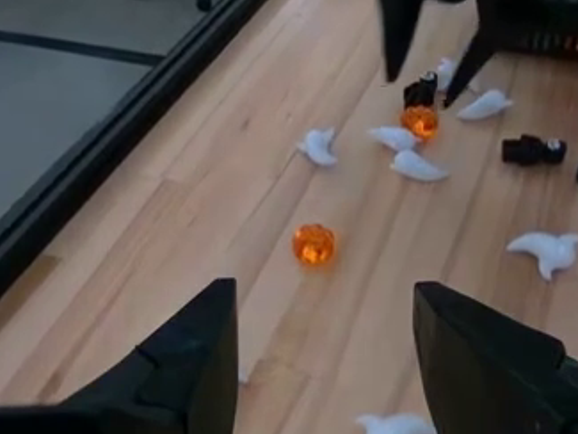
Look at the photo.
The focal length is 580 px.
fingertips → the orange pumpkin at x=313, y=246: 195 millimetres
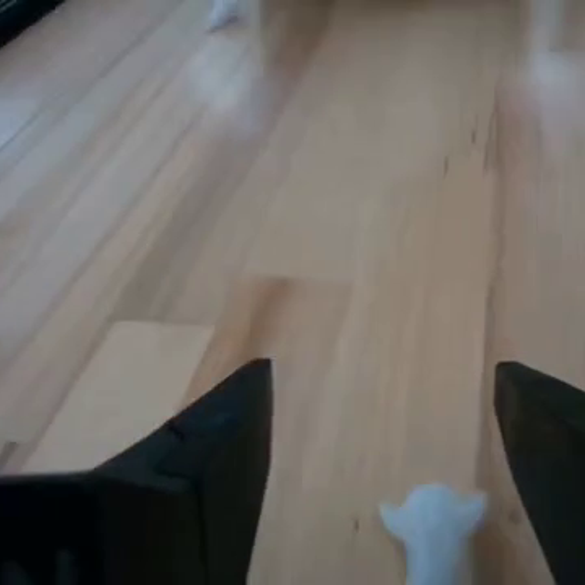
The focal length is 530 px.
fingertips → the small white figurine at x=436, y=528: 44 millimetres
